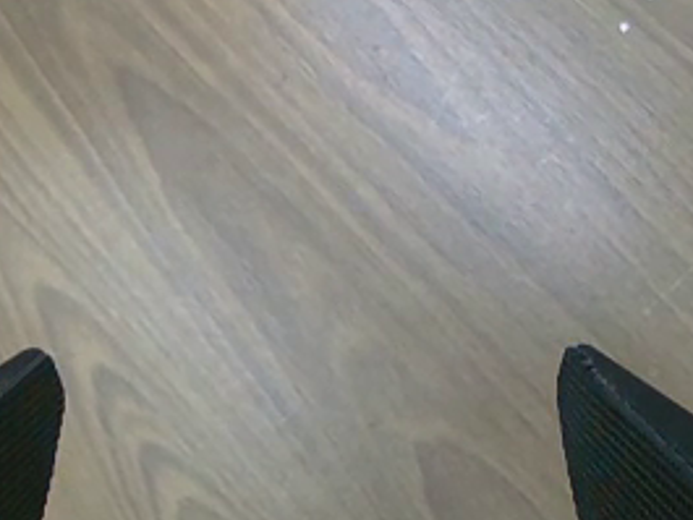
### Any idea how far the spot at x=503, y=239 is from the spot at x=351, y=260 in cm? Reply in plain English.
The straight-line distance between the spot at x=503, y=239 and the spot at x=351, y=260 is 4.5 cm.

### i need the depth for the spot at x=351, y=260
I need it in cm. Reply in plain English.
The estimated depth of the spot at x=351, y=260 from the camera is 30.6 cm.

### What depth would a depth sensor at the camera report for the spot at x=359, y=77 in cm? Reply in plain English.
Relative to the camera, the spot at x=359, y=77 sits at a depth of 31.4 cm.

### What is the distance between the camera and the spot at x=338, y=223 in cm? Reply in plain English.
The distance from the camera to the spot at x=338, y=223 is 30.9 cm.

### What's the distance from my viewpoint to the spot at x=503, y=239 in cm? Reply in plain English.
In camera coordinates, the spot at x=503, y=239 has a depth of 29.2 cm.

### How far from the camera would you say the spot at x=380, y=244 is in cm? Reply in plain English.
The photo places the spot at x=380, y=244 at a depth of 30.4 cm.

